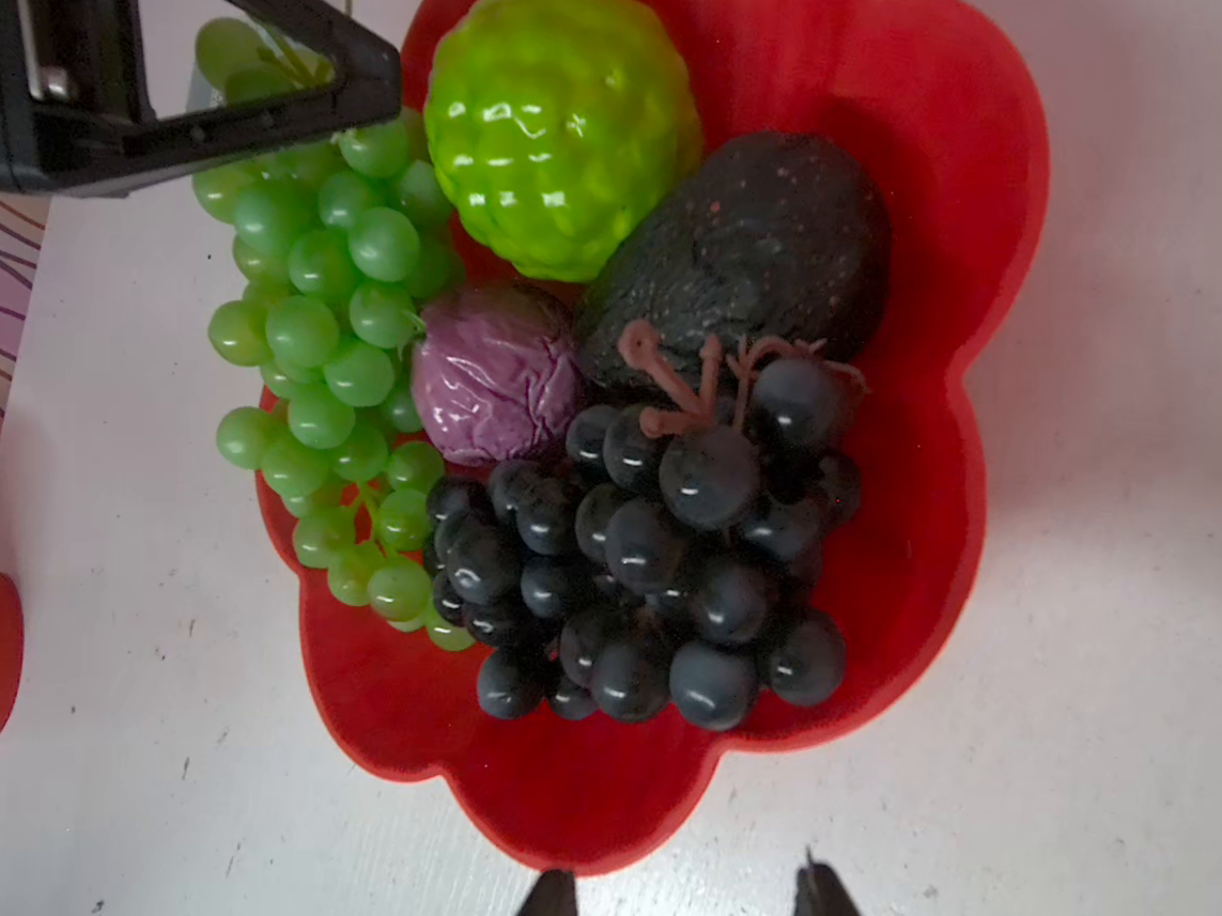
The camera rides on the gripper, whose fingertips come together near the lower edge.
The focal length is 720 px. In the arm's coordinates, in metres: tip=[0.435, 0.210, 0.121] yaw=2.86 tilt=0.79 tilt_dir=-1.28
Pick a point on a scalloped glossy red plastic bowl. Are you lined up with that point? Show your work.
Scalloped glossy red plastic bowl: pixel (828, 50)
Spot straight below the gripper: (897, 773)
Offset right in the picture ≈ -0.002 m
Offset up in the picture ≈ 0.172 m
Picture right, in the arm's axes = (cos(yaw), sin(yaw)) = (cos(2.86), sin(2.86)) = (-0.961, 0.278)
Picture up, in the arm's axes = (-sin(yaw), cos(yaw)) = (-0.278, -0.961)
Move = offset right · picture right + offset up · picture up = -0.002 · (-0.961, 0.278) + 0.172 · (-0.278, -0.961) = (-0.046, -0.166) m
New position = tip + move = (0.435, 0.210) + (-0.046, -0.166) = (0.389, 0.044) m
Length of the move = √((-0.046)² + (-0.166)²) = 0.172 m
Lined up (within 0.02 m)? 0.172 ≥ 0.02, so no
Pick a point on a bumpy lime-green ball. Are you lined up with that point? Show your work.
Bumpy lime-green ball: pixel (565, 135)
Spot straight below the gripper: (897, 773)
Offset right in the picture ≈ -0.066 m
Offset up in the picture ≈ 0.155 m
Picture right, in the arm's axes = (cos(yaw), sin(yaw)) = (cos(2.86), sin(2.86)) = (-0.961, 0.278)
Picture up, in the arm's axes = (-sin(yaw), cos(yaw)) = (-0.278, -0.961)
Move = offset right · picture right + offset up · picture up = -0.066 · (-0.961, 0.278) + 0.155 · (-0.278, -0.961) = (0.020, -0.167) m
New position = tip + move = (0.435, 0.210) + (0.020, -0.167) = (0.455, 0.043) m
Length of the move = √(0.020² + (-0.167)²) = 0.168 m
Lined up (within 0.02 m)? 0.168 ≥ 0.02, so no
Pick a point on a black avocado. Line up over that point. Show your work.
Black avocado: pixel (757, 254)
Spot straight below the gripper: (897, 773)
Offset right in the picture ≈ -0.016 m
Offset up in the picture ≈ 0.116 m
Picture right, in the arm's axes = (cos(yaw), sin(yaw)) = (cos(2.86), sin(2.86)) = (-0.961, 0.278)
Picture up, in the arm's axes = (-sin(yaw), cos(yaw)) = (-0.278, -0.961)
Move = offset right · picture right + offset up · picture up = -0.016 · (-0.961, 0.278) + 0.116 · (-0.278, -0.961) = (-0.017, -0.116) m
New position = tip + move = (0.435, 0.210) + (-0.017, -0.116) = (0.418, 0.094) m
Length of the move = √((-0.017)² + (-0.116)²) = 0.117 m
Already lined up (within 0.02 m)? 0.117 ≥ 0.02, so no
